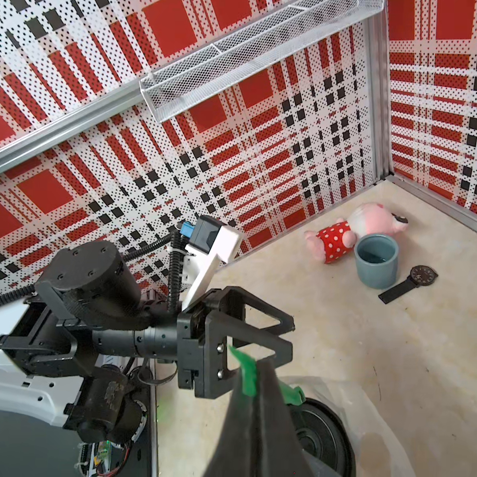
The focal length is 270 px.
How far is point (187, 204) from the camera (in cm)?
65.7
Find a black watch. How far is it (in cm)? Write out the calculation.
Pixel: (421, 277)
Edge pixels: (380, 293), (434, 270)
Size in the image = sqrt((434 - 380)**2 + (293 - 270)**2) = 59 px
Actual size ~ 10.6 cm
Depth = focal length * actual size / size in the image = 270 * 10.6 / 59 = 48.5 cm
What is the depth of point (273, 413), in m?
0.075
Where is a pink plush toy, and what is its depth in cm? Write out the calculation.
Pixel: (328, 244)
Edge pixels: (309, 249), (391, 213)
Size in the image = sqrt((391 - 309)**2 + (249 - 213)**2) = 90 px
Actual size ~ 17.8 cm
Depth = focal length * actual size / size in the image = 270 * 17.8 / 90 = 53.4 cm
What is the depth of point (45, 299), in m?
0.241
